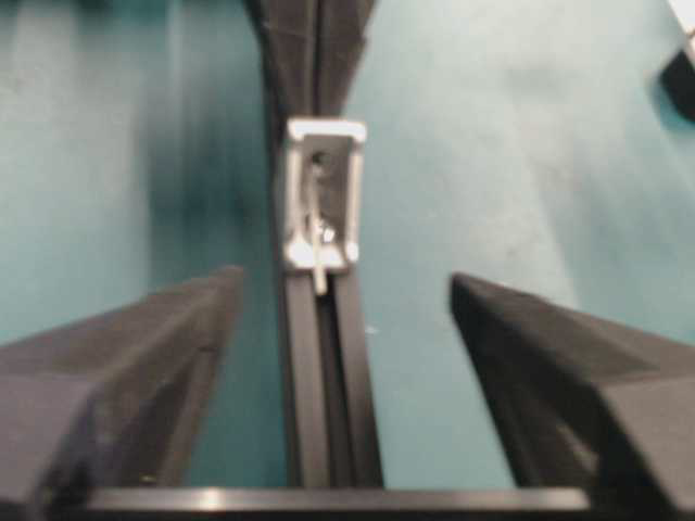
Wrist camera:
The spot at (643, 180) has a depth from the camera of 10.9 inches.
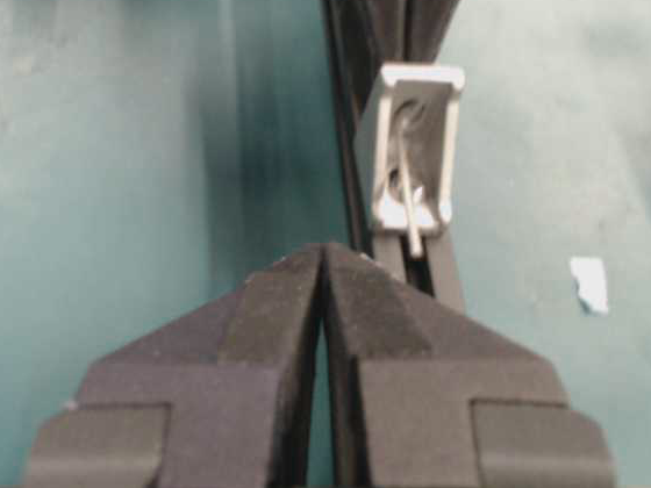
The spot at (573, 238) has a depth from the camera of 9.1 inches.
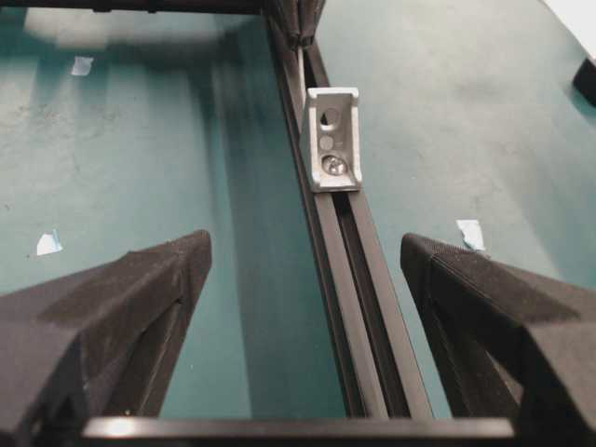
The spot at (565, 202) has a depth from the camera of 11.1 inches.
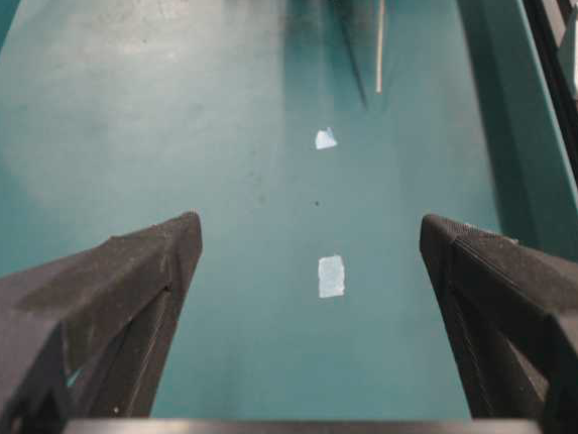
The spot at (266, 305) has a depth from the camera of 10.0 inches.
